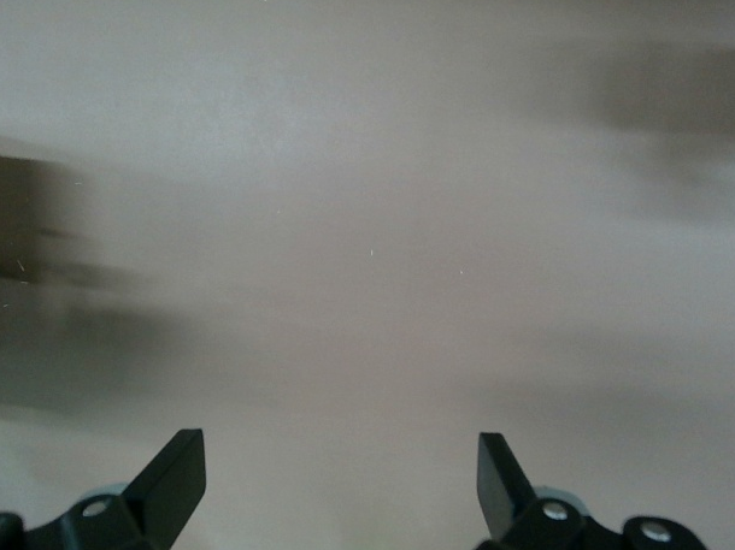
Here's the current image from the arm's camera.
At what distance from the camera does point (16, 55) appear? 613 millimetres
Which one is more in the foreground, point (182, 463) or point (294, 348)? Point (182, 463)
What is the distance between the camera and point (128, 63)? 597 millimetres
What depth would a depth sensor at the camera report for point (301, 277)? 616 millimetres
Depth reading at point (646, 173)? 543 millimetres
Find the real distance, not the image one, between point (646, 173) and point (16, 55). 809 millimetres
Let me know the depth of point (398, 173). 578 millimetres
